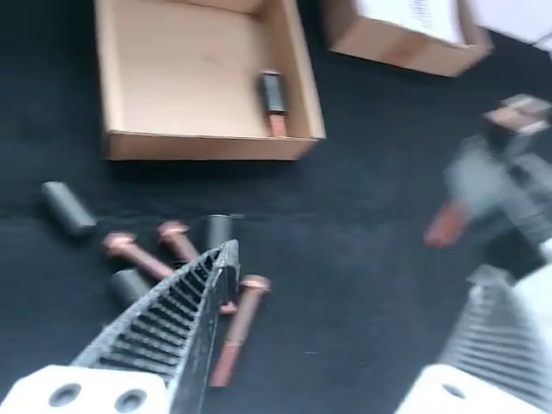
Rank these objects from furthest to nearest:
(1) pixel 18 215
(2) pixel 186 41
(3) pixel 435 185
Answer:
(3) pixel 435 185, (2) pixel 186 41, (1) pixel 18 215

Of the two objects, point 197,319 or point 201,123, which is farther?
point 201,123

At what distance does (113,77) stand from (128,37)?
0.058 meters

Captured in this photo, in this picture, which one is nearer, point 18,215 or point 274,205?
point 18,215

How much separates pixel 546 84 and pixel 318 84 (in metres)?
0.409

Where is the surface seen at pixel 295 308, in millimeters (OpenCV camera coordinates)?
(19, 79, 286)

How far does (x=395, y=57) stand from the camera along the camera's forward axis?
1.369 ft

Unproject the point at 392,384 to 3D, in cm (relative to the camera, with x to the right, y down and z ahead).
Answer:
(9.4, 14.0, 29.9)

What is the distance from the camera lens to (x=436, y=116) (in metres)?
0.431

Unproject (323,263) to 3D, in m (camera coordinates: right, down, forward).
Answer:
(0.043, 0.049, 0.308)

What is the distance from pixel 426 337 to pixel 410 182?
0.142 m

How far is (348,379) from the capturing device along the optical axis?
0.937 feet

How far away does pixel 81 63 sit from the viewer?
0.886 feet

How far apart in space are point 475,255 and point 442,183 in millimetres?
78

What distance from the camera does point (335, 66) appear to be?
15.16 inches

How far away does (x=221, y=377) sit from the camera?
24.5 centimetres

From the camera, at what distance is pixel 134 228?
0.254 metres

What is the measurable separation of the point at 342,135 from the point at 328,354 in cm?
19.1

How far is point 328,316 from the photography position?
295 mm

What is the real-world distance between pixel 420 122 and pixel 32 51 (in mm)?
354

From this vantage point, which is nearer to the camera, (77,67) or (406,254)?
(77,67)

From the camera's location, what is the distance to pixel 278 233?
29.9cm

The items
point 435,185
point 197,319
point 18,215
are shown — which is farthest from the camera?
point 435,185
